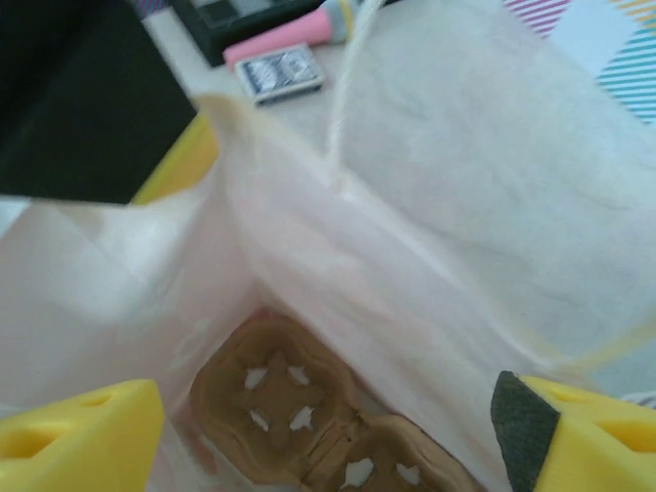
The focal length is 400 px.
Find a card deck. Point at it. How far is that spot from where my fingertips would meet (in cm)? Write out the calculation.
Where the fingertips would meet: pixel (329, 399), depth ≈ 9.3 cm
Card deck: pixel (279, 72), depth ≈ 46.9 cm
Forward = object depth − fingertip depth = 46.9 − 9.3 = 37.6 cm
Right of the fingertips ≈ -5.3 cm
Down from the fingertips ≈ -24.0 cm
Straight-line distance = √(forward² + right² + down²) = √(37.6² + (-5.3)² + (-24.0)²) = 44.9 cm
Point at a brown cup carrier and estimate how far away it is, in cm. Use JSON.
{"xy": [309, 411], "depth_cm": 33.5}
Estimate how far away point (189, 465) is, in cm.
31.5
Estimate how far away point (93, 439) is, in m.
0.068
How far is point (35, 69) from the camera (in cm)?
8.3
